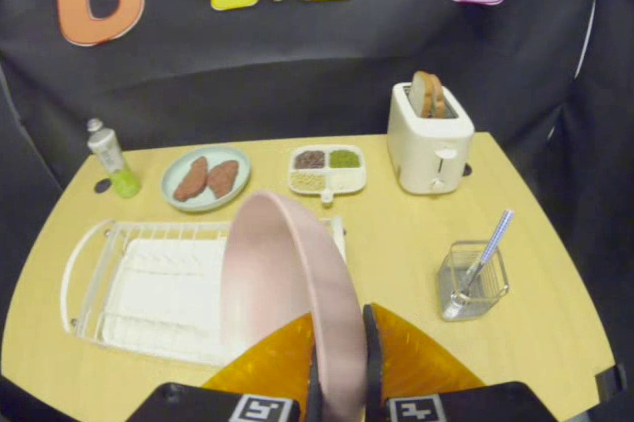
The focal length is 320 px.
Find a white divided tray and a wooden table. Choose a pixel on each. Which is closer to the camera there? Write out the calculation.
White divided tray: at (327, 170), depth ≈ 69.2 cm
Wooden table: at (399, 257), depth ≈ 53.0 cm
Depths: 53.0 < 69.2
Closer to the camera: wooden table
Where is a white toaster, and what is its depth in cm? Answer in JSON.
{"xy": [430, 137], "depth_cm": 54.2}
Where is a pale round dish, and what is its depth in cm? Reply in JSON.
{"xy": [206, 178], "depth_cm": 66.5}
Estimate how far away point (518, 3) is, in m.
0.64
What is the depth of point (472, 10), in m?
0.66
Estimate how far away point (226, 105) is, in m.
0.77
